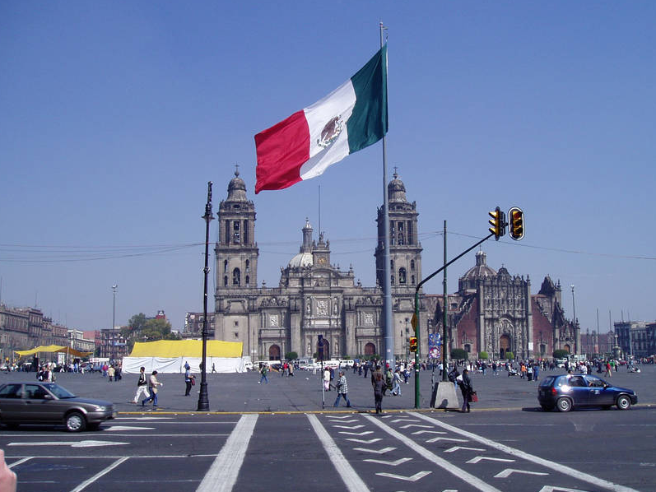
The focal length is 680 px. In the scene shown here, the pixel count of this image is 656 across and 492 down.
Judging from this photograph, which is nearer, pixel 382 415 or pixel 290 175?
pixel 290 175

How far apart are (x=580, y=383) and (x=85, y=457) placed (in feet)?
55.2

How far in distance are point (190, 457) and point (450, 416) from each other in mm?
10676

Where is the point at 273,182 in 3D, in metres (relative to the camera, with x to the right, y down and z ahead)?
(-1.49, -1.76, 18.86)

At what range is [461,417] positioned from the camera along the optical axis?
21.1 m

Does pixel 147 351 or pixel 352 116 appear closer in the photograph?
pixel 352 116

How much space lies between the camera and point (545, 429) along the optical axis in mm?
17311

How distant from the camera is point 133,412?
23885 millimetres

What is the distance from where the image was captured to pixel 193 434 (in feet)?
55.6

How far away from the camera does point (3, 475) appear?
383 cm

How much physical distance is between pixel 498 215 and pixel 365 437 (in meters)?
7.39

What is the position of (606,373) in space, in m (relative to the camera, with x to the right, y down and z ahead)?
(22.25, 10.23, 54.36)

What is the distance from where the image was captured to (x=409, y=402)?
91.9ft

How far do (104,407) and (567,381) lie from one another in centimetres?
1497

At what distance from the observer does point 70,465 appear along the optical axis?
12.3 m

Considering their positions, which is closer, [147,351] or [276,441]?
[276,441]

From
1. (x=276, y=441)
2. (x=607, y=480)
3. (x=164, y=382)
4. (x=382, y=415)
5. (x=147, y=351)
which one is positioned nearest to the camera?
(x=607, y=480)

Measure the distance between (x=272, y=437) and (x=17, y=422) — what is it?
273 inches

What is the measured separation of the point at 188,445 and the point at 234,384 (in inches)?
1182

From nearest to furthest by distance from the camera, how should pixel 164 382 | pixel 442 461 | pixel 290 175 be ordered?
pixel 442 461, pixel 290 175, pixel 164 382

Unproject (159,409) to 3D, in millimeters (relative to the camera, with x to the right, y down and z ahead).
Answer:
(-6247, 6049, 25424)

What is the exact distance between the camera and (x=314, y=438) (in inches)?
626

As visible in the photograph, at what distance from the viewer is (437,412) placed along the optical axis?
23274 millimetres
